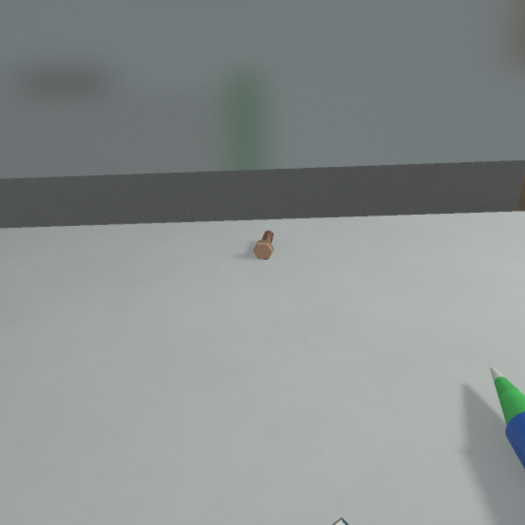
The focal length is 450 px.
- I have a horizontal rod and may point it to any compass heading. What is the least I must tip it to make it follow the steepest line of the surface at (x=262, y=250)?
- 90°
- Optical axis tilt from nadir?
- 67°
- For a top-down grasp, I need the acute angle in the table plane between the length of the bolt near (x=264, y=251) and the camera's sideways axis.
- 82°
